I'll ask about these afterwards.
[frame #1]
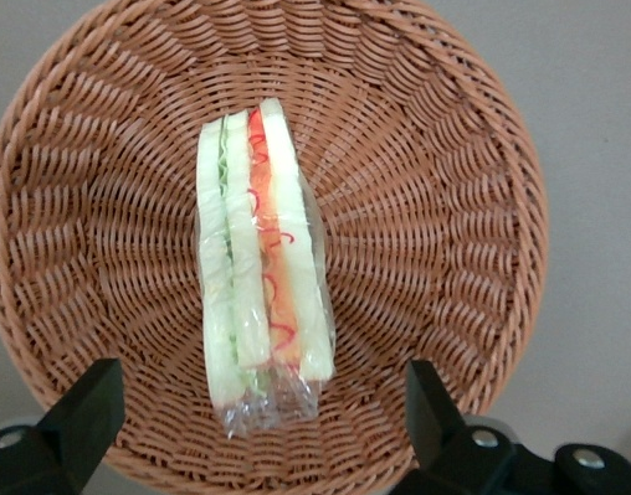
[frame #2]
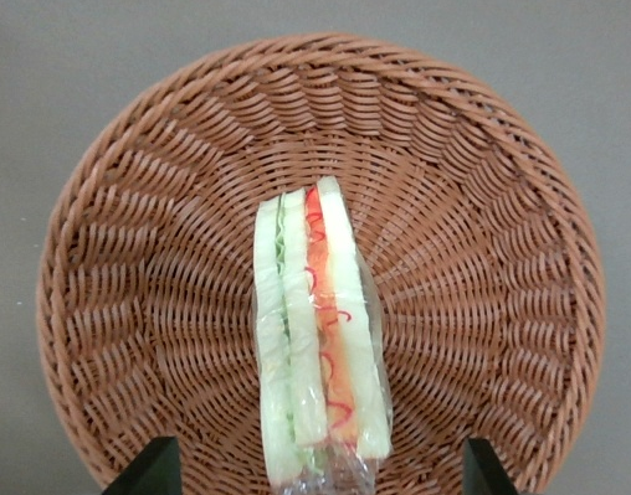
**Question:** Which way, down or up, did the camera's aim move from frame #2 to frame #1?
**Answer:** down

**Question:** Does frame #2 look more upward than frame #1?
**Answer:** yes

